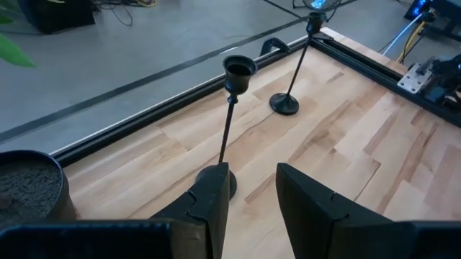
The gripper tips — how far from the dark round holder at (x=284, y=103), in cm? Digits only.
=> 43.9
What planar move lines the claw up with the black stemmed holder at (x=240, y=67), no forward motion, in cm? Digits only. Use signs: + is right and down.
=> (-0.2, -3.9)
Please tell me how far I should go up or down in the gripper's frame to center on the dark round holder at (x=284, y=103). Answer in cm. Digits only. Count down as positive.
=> 6.1
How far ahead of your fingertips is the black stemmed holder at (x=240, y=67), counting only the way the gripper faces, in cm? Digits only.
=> 13.7
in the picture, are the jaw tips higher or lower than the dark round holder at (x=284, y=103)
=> lower
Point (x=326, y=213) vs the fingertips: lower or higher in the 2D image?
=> lower
